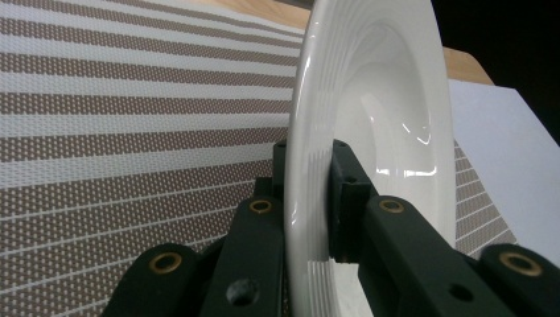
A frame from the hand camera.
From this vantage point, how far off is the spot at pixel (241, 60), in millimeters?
Approximately 204 mm.

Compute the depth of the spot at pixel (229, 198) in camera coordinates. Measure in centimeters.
Approximately 14.9 cm.

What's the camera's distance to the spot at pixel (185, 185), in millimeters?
Roughly 142 mm from the viewpoint.

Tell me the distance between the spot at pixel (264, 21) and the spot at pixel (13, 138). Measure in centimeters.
Somewhere around 20.9 cm.

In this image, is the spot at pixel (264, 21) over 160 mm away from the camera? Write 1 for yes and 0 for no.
1

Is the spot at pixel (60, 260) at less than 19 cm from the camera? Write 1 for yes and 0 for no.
1

